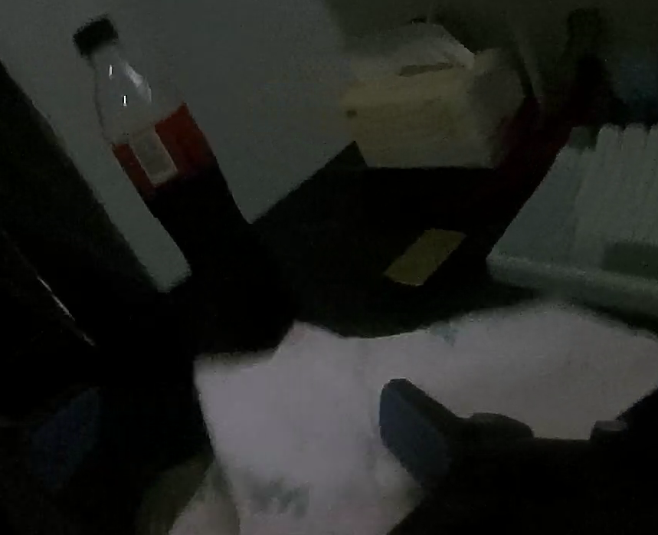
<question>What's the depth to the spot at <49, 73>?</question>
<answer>1026 mm.</answer>
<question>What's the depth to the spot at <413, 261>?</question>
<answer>377 mm.</answer>
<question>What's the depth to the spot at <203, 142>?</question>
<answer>382 mm.</answer>
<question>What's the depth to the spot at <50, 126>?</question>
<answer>1084 mm.</answer>
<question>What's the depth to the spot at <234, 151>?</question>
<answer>1038 mm.</answer>
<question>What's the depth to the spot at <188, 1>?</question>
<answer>841 mm.</answer>
